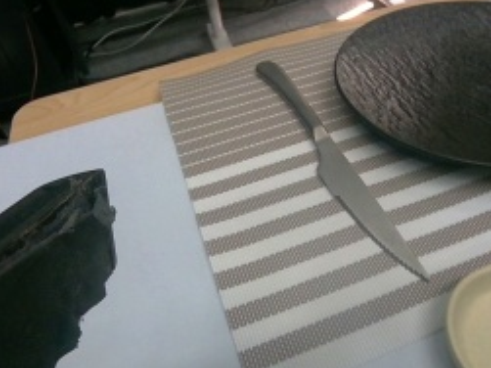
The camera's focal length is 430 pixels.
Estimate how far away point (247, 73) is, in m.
0.368
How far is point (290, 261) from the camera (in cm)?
22.7
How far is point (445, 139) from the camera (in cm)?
26.2
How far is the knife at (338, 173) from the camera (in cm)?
28.2
